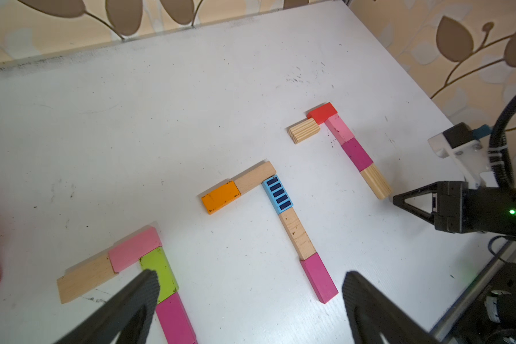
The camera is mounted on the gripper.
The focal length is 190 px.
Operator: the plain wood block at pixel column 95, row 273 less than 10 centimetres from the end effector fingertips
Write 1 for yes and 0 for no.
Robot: 0
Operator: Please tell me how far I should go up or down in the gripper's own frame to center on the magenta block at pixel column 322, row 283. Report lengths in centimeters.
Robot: 17.8 centimetres down
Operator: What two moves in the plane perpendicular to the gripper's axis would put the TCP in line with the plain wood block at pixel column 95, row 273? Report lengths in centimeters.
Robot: 20.1 centimetres left, 13.2 centimetres down
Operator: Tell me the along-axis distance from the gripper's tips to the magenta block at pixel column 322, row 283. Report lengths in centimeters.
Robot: 12.0 centimetres
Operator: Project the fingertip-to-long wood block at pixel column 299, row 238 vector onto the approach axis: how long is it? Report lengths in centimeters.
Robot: 16.2 centimetres
